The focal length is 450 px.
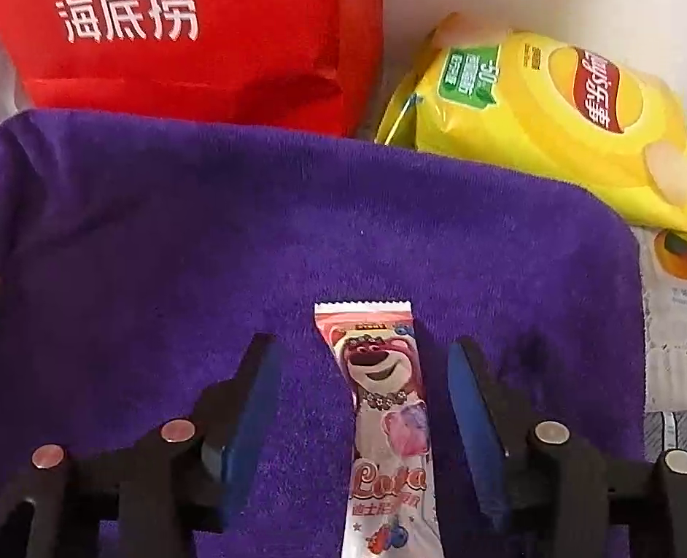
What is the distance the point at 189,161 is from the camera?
206mm

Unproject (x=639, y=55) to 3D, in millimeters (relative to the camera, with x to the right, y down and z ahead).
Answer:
(199, -146, 225)

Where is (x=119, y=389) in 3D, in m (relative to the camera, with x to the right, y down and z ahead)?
(-0.092, 0.048, 0.166)

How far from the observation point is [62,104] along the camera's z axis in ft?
0.751

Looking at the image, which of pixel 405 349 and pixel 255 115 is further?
pixel 255 115

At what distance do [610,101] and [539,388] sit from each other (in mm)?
159

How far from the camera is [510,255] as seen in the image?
17.8 cm

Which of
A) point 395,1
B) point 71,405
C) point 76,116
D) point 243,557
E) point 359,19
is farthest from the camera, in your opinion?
point 395,1

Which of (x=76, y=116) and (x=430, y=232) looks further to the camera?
(x=76, y=116)

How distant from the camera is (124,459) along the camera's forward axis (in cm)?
7.4

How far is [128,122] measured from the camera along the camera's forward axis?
0.675ft

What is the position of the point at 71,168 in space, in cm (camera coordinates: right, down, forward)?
(-15.7, -5.8, 21.7)

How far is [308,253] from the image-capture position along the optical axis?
19.5 centimetres

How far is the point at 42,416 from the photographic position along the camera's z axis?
158mm

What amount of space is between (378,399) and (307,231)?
86mm

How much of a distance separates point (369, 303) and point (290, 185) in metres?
0.066

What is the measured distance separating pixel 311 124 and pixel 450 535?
183 mm

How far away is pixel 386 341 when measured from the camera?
16.0cm

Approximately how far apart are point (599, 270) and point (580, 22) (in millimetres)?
178

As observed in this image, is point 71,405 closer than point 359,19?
Yes

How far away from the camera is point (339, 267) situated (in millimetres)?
191

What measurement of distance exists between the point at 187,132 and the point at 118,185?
0.051 m

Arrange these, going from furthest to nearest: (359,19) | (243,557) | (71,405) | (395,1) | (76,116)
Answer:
1. (395,1)
2. (76,116)
3. (359,19)
4. (71,405)
5. (243,557)
